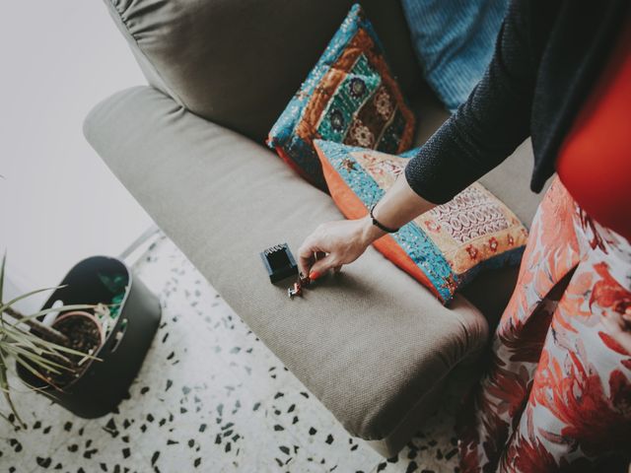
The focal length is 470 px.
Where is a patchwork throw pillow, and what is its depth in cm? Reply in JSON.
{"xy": [433, 231], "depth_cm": 79.8}
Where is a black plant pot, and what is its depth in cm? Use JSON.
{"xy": [115, 345], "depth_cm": 106.6}
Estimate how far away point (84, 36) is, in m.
1.000
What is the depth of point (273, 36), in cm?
88.1
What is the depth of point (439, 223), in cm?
81.0
